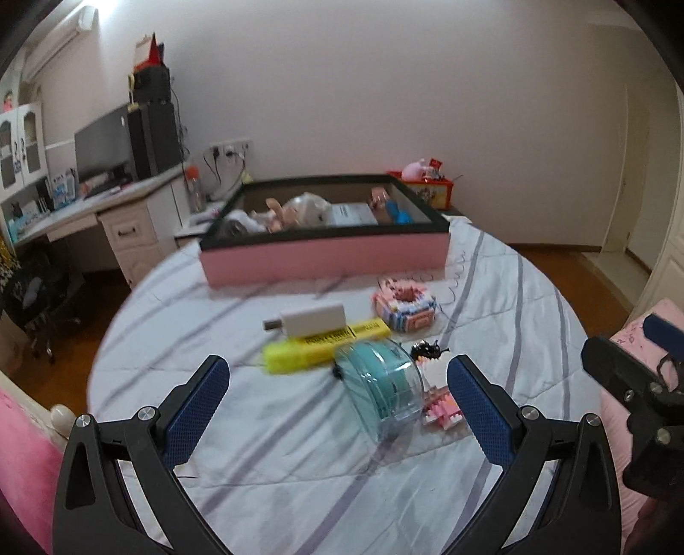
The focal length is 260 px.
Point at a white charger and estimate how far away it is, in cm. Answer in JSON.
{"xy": [309, 320], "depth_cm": 19.7}
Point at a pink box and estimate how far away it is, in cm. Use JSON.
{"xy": [324, 256], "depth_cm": 27.2}
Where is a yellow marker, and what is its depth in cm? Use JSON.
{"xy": [318, 346], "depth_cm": 19.3}
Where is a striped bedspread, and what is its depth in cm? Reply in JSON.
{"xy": [299, 461], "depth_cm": 12.8}
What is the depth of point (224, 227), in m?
0.307
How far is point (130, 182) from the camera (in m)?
0.943
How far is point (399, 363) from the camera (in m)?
0.140
